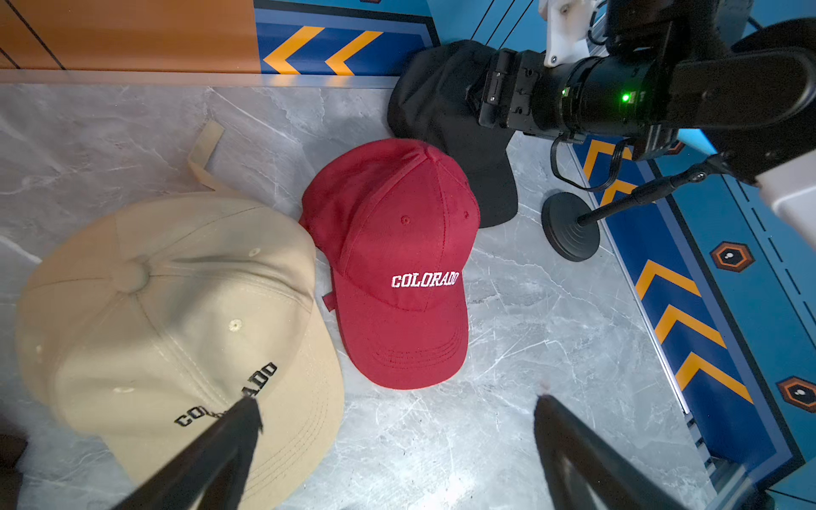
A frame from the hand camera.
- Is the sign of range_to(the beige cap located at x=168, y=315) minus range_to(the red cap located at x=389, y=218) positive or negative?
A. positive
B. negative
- B
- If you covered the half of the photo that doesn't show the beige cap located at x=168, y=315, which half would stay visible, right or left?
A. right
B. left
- B
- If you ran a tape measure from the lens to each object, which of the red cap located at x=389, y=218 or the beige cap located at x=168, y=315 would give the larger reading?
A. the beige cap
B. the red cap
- B
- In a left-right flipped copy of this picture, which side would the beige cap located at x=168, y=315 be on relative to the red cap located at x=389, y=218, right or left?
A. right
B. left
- A
